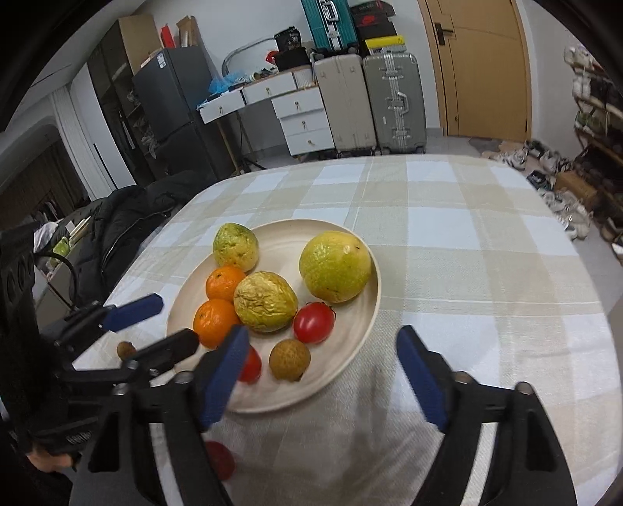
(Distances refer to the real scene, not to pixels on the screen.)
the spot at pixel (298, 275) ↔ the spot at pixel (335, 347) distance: 8.4cm.
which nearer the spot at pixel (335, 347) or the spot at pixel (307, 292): The spot at pixel (335, 347).
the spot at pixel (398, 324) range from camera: 17.3cm.
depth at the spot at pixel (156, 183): 74.6cm.
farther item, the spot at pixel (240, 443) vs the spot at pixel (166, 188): The spot at pixel (166, 188).
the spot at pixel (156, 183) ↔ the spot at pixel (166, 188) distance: 5.5cm.
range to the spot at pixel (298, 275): 22.8cm.
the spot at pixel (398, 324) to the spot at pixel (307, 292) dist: 8.3cm.
